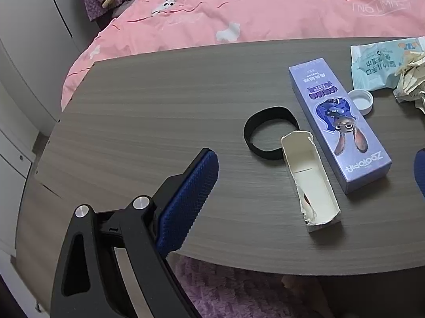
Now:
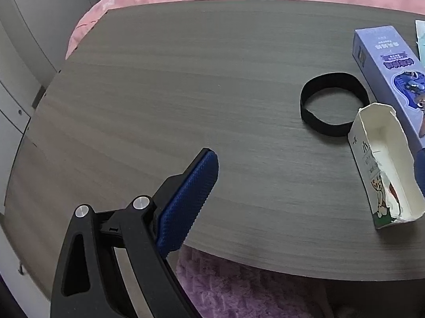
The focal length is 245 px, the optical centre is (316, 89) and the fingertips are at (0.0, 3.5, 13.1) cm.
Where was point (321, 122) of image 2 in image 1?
[258, 149]
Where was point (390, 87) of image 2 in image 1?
[312, 115]
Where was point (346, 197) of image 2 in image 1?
[281, 207]
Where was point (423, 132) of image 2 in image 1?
[338, 150]
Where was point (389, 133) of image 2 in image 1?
[314, 153]
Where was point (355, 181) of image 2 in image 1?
[288, 194]
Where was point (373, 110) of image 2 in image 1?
[293, 137]
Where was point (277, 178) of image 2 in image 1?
[227, 195]
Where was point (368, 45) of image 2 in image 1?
[297, 80]
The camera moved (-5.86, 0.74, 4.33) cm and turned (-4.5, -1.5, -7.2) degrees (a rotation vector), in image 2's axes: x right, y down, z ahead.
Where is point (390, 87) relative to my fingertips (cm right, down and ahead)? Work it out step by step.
Same point in image 1: (312, 115)
Lens distortion: small
Without the rotation = (312, 115) rotated by (4.5, 1.5, 7.2) degrees = (316, 95)
Disparity in x = 316 - 390 = -74 px
Pixels from centre = 316 - 316 = 0 px
Depth = (focal length × move right - pixels from centre × move ahead) / disparity = (245 × (-5.86) - 0 × 4.33) / (-74) = (-1435.7 - 0) / (-74) = -1435.7 / (-74) = 19.4 cm
Right of the camera ≈ 6.1 cm
Down from the camera ≈ -0.2 cm
Offset = (right, down, depth) - fingertips = (6.1, -0.2, 19.4) - (0.0, 3.5, 13.1) = (6.1, -3.7, 6.3) cm
Between the fingers? no
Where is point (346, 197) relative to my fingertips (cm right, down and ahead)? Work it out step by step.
Same point in image 1: (281, 207)
Lens distortion: too large to triangulate
Depth by eye ≈ 16.3 cm
Right of the camera ≈ 2.2 cm
Down from the camera ≈ 7.7 cm
Offset = (right, down, depth) - fingertips = (2.2, 7.7, 16.3) - (0.0, 3.5, 13.1) = (2.2, 4.2, 3.2) cm
Between the fingers? no
